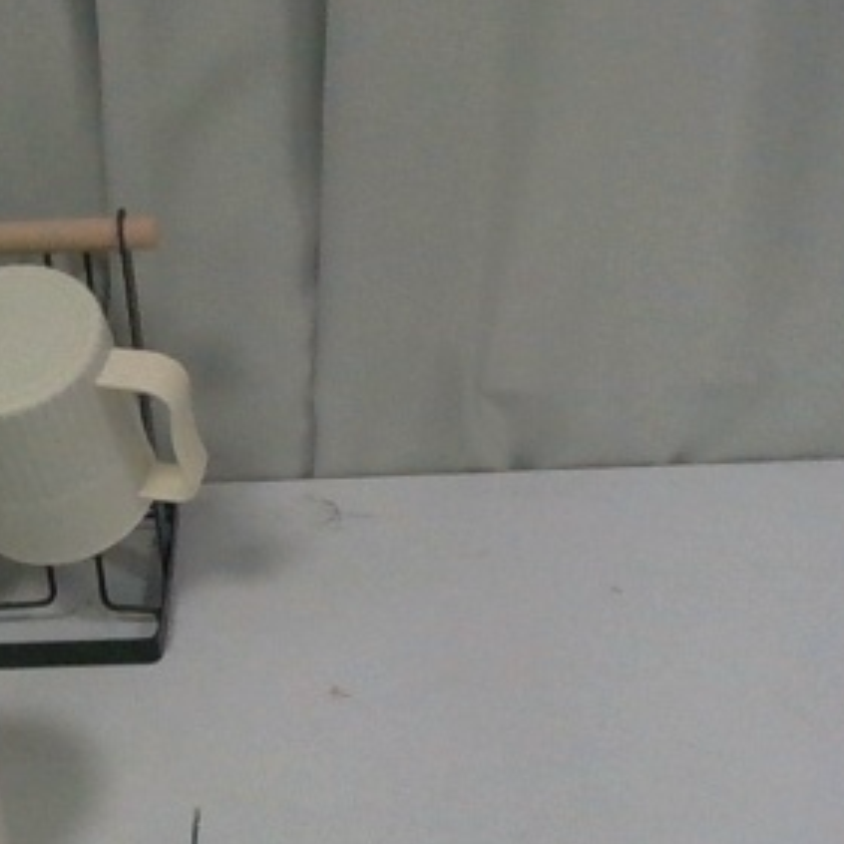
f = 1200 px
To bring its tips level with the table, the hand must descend 26.1 cm.
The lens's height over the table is 33.2 cm.
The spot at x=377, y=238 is 14.5 cm above the table.
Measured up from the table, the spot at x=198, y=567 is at 0.0 cm.
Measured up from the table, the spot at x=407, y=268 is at 12.9 cm.
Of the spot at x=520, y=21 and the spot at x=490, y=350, the spot at x=520, y=21 is higher.
